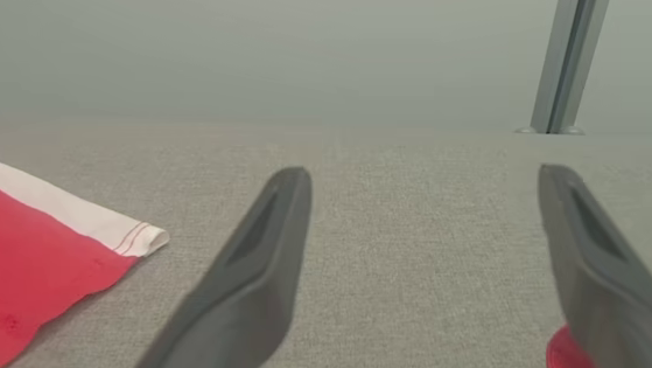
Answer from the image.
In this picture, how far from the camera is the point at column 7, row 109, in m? The point at column 7, row 109 sits about 0.749 metres away.
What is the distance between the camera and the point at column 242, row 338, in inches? Around 3.0 inches.
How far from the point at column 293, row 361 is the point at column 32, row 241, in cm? My estimate is 14.8 centimetres.
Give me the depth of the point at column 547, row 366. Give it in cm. Roughly 22.7 centimetres.
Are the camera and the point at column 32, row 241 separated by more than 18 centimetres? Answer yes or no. Yes
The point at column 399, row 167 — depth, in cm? Its depth is about 40.4 centimetres.
